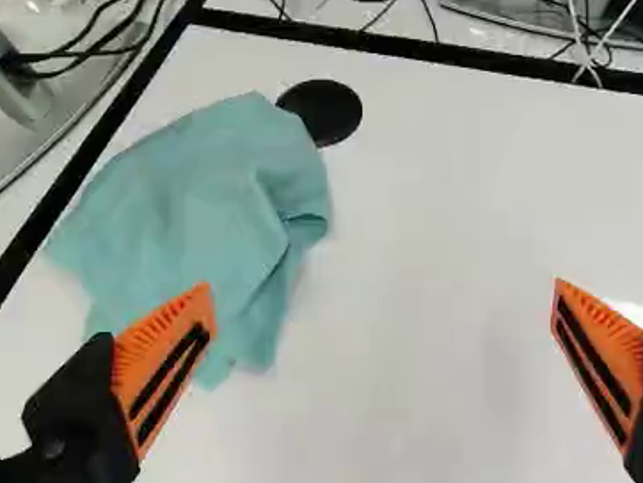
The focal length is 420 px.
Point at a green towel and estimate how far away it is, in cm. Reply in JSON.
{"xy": [217, 199], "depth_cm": 31.8}
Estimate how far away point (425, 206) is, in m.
0.37
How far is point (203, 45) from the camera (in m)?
0.47
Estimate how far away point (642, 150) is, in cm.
40.8
